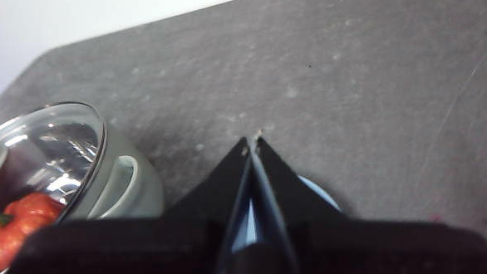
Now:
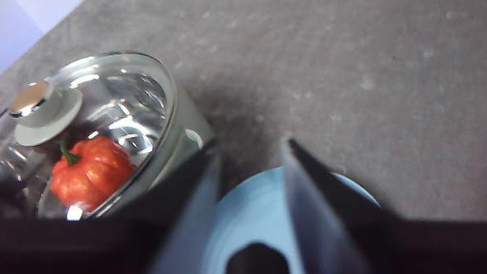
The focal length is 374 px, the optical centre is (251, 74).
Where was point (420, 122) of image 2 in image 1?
[341, 111]
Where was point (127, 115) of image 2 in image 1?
[61, 172]
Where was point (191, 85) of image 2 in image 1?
[128, 136]
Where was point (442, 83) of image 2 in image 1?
[352, 76]
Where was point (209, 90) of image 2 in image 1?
[147, 135]
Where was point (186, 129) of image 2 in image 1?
[120, 157]
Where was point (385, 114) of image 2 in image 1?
[311, 113]
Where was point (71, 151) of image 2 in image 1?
[4, 212]
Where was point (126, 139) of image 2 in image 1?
[66, 196]
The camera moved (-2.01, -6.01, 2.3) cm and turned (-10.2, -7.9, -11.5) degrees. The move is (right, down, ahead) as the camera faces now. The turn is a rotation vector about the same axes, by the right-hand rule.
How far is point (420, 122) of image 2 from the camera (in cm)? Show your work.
In image 1: (341, 111)
Lens distortion: small
With the camera's turn undone = (341, 111) rotated by (10.2, 7.9, 11.5) degrees = (394, 68)
Disparity in y = 68 - 122 = -54 px
Pixels from centre = 68 - 74 = -6 px
Depth = (focal length * move down - pixels from centre * move ahead) / disparity = (374 * (-6.01) - (-6) * 2.3) / (-54) = (-2247.74 - (-13.8)) / (-54) = -2233.94 / (-54) = 41.4 cm
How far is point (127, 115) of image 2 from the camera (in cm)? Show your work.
In image 1: (61, 172)
Lens distortion: small
With the camera's turn undone = (61, 172) rotated by (10.2, 7.9, 11.5) degrees = (117, 69)
Disparity in y = 69 - 115 = -46 px
Pixels from centre = 69 - 74 = -5 px
Depth = (focal length * move down - pixels from centre * move ahead) / disparity = (374 * (-6.01) - (-5) * 2.3) / (-46) = (-2247.74 - (-11.5)) / (-46) = -2236.24 / (-46) = 48.6 cm
